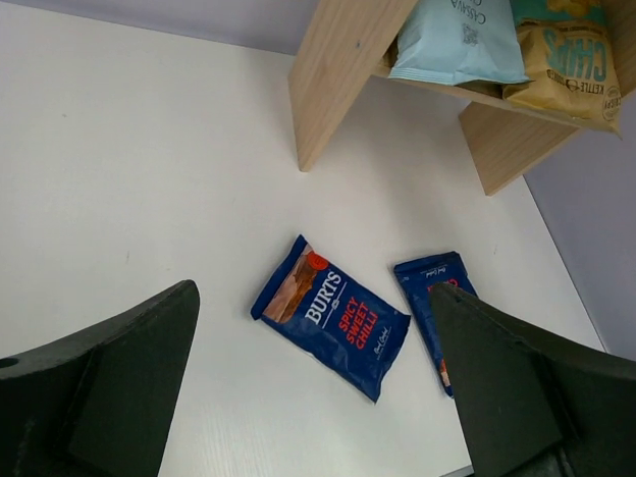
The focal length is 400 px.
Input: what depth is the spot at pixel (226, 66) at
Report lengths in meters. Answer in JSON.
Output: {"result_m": 0.650}
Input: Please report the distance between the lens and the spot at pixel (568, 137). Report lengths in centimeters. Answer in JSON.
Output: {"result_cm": 62.3}
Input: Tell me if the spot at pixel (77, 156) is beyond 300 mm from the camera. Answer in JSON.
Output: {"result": true}
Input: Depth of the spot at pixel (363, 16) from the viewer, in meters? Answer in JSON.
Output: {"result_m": 0.453}
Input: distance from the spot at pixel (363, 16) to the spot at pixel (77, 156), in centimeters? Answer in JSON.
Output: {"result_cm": 38.0}
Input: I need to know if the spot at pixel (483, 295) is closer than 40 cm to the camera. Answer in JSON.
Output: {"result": false}
